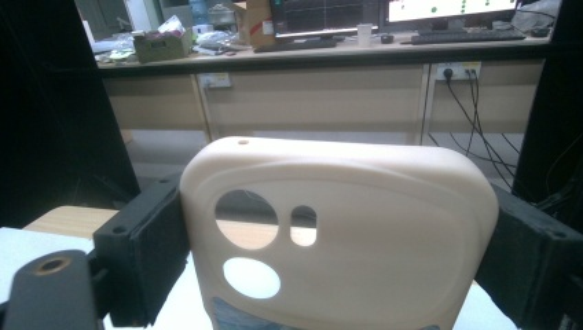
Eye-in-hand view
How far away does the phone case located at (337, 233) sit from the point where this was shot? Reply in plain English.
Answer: The phone case located at (337, 233) sits 78 millimetres from the camera.
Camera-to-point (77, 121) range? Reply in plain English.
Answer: The estimated depth of point (77, 121) from the camera is 1324 millimetres.
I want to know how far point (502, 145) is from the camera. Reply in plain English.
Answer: From the lens, point (502, 145) is about 1685 millimetres away.
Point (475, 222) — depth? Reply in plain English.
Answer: Relative to the camera, point (475, 222) sits at a depth of 71 millimetres.
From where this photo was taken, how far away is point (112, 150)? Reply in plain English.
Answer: From the lens, point (112, 150) is about 1387 millimetres away.
